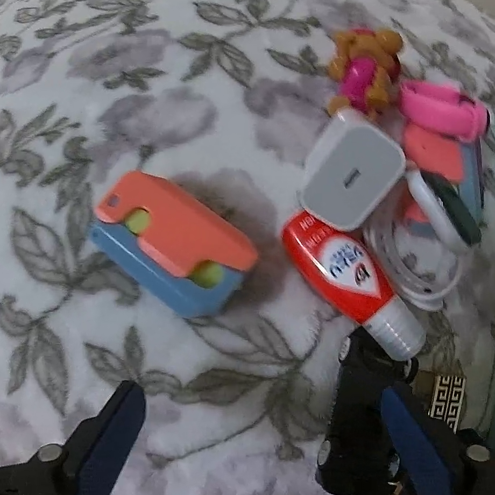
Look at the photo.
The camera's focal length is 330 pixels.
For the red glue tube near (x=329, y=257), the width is 0.025 m.
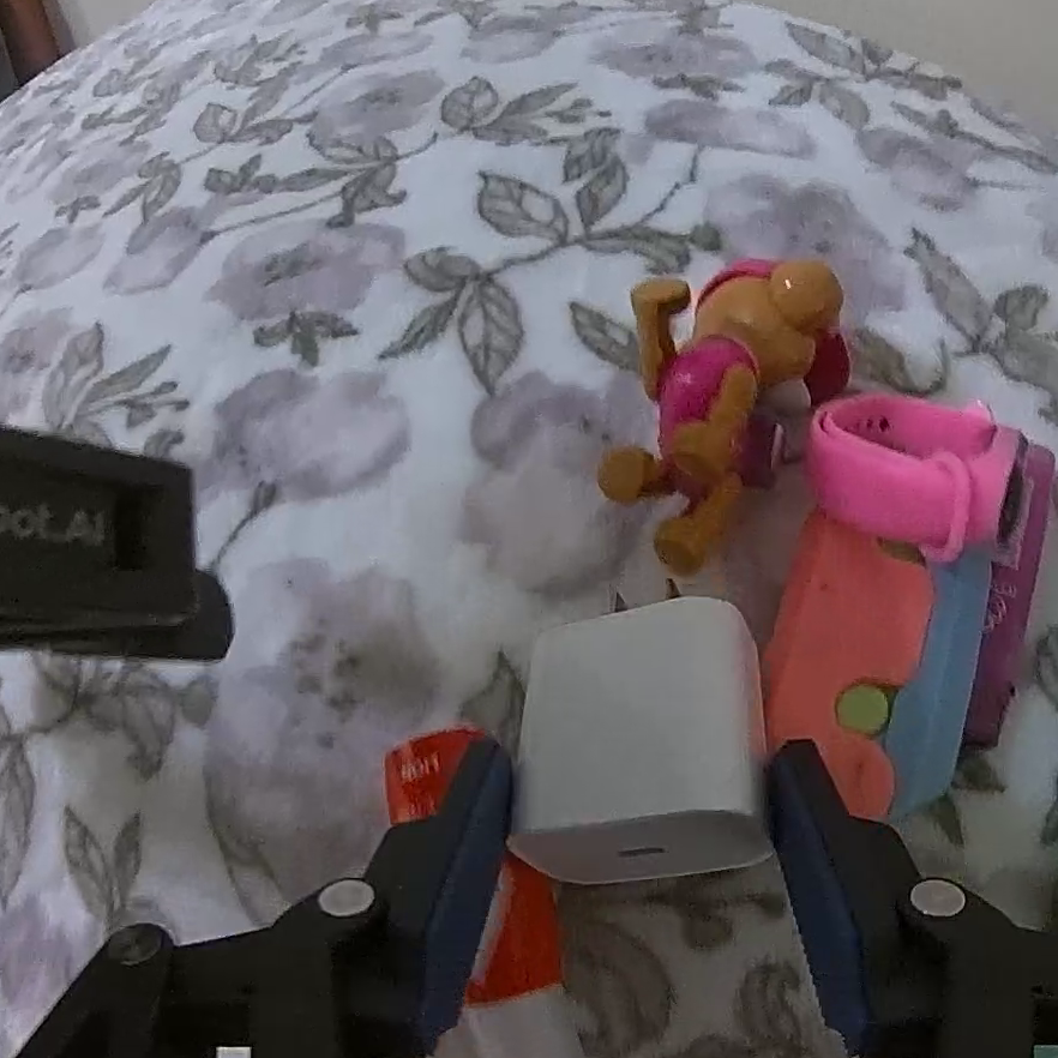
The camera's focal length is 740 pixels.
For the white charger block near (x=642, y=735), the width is 0.037 m.
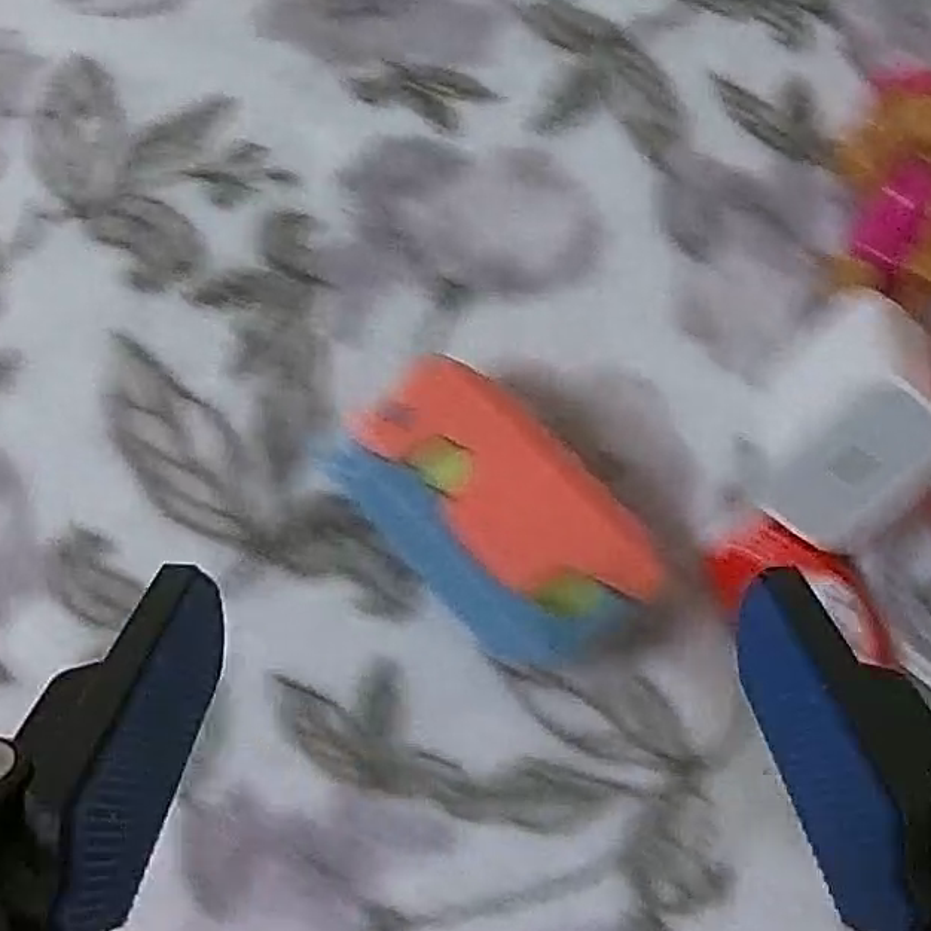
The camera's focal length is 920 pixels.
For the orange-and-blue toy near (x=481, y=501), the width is 0.041 m.
